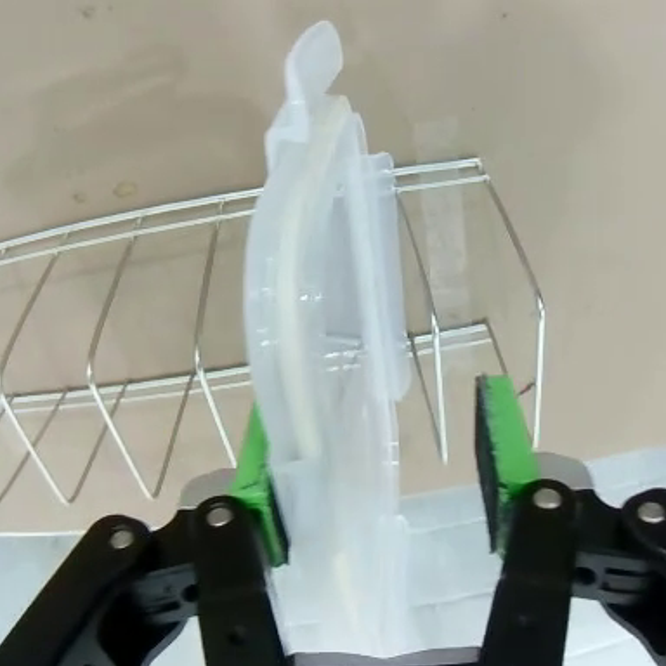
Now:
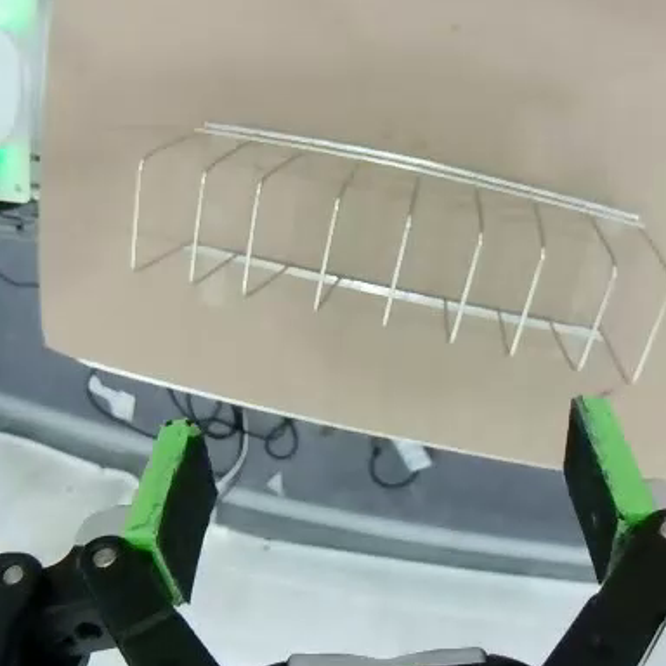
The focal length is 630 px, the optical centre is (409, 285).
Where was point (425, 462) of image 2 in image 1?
hidden
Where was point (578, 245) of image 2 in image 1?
[410, 233]
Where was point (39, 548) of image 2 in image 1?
hidden
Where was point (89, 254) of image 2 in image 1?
out of view
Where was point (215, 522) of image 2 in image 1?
hidden
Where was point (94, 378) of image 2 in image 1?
hidden
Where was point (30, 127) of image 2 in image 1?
out of view
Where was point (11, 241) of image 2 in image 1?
out of view
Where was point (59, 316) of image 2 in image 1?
out of view
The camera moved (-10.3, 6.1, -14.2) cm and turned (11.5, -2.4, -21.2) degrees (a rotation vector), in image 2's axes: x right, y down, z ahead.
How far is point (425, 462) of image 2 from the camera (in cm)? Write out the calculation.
In image 1: hidden, so can't triangulate
Depth ≈ 158.6 cm
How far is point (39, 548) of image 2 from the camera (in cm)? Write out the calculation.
In image 1: hidden, so can't triangulate
Depth ≈ 134.3 cm
